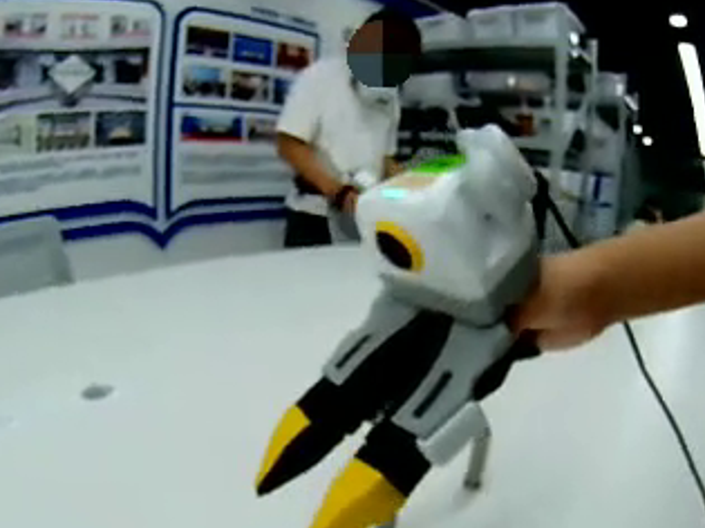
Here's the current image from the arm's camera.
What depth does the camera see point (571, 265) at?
approximately 0.23m
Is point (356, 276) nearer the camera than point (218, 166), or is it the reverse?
point (356, 276)
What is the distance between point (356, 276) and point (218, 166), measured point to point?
approximately 1.65m
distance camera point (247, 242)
approximately 2.73m
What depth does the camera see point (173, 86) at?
approximately 2.18m
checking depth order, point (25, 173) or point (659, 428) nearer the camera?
point (659, 428)
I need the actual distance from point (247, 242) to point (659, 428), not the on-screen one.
approximately 2.49m
